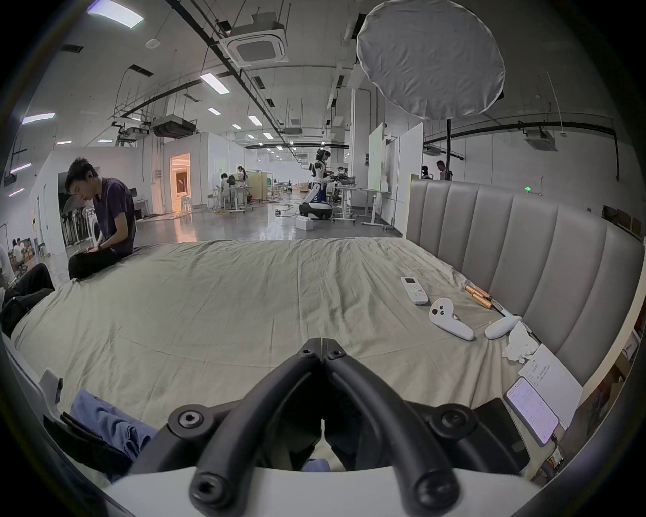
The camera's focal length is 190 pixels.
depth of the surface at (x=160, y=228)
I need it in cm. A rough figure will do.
around 370 centimeters
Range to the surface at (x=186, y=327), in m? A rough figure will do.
around 0.34 meters
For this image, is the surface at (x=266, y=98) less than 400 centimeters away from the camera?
no
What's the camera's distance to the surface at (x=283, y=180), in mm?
around 6519 millimeters
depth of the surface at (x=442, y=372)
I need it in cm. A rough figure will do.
around 26 centimeters
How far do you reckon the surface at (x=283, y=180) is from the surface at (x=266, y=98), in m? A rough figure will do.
around 3.48 meters
